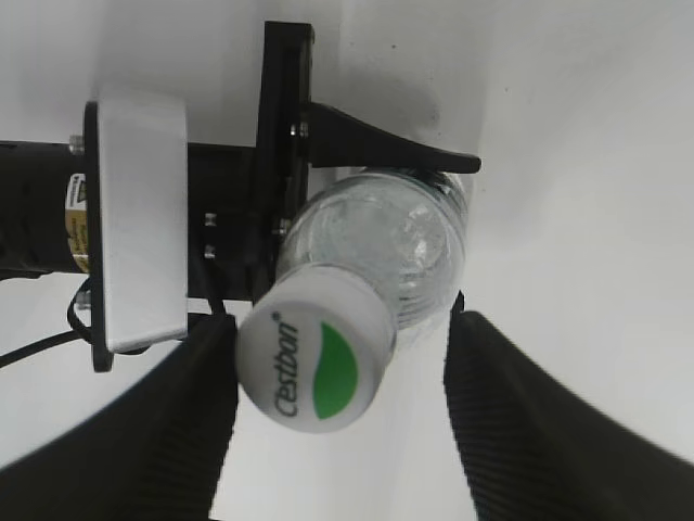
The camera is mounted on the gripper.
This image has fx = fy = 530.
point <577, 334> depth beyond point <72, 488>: 8.0 inches
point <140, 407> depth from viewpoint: 3.2 inches
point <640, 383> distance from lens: 10.3 inches
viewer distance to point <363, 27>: 10.0 inches
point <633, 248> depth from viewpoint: 9.8 inches
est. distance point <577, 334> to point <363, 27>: 7.2 inches
